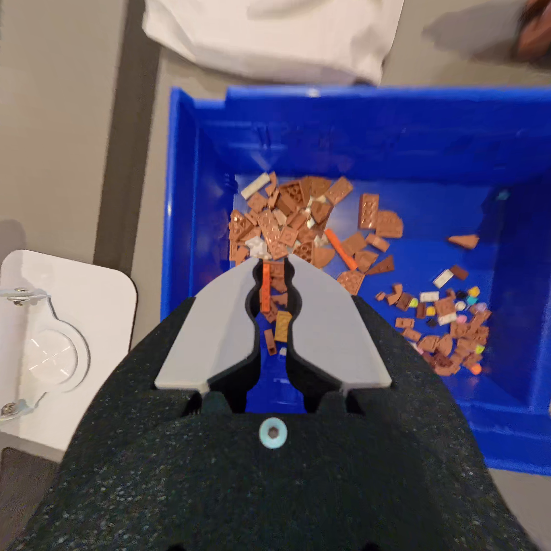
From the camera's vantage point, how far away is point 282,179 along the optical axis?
234 mm

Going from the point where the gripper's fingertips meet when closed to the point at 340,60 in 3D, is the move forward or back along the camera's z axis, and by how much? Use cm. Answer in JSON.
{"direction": "forward", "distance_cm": 4.9}

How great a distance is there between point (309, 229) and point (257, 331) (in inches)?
6.42

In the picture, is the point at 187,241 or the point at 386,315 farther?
the point at 386,315

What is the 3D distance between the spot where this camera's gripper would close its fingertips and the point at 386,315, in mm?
153

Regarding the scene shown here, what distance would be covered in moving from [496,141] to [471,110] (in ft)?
0.142

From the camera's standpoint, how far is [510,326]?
203mm

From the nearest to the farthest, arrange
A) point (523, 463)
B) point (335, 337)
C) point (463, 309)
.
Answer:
point (335, 337)
point (523, 463)
point (463, 309)

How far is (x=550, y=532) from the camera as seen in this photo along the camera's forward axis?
9.30 inches

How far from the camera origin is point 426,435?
0.053m

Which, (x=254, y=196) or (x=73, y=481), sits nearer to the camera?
(x=73, y=481)

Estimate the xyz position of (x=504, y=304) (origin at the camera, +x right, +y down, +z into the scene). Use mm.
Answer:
(208, 26, 210)

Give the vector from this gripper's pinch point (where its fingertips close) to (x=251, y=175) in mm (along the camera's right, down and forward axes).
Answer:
(-24, -93, 93)

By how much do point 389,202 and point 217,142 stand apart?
0.167 m

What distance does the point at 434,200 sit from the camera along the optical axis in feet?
0.730

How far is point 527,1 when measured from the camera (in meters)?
0.204

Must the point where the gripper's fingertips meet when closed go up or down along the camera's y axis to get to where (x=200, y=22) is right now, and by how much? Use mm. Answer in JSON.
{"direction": "up", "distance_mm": 210}

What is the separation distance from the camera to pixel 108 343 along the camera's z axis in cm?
26.4

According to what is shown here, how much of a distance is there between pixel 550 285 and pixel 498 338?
6.3cm

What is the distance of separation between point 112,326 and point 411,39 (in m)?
0.420

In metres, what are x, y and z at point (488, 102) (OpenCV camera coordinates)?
(0.117, -0.094, 0.126)

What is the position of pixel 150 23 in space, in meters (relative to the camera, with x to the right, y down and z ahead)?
(-0.113, -0.229, 0.210)

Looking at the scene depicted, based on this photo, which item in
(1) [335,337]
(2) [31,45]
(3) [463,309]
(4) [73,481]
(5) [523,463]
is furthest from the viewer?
(2) [31,45]

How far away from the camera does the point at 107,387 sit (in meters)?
0.063

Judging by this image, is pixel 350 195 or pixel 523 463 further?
pixel 350 195

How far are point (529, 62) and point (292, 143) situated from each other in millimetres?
235

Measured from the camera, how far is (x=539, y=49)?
0.643ft
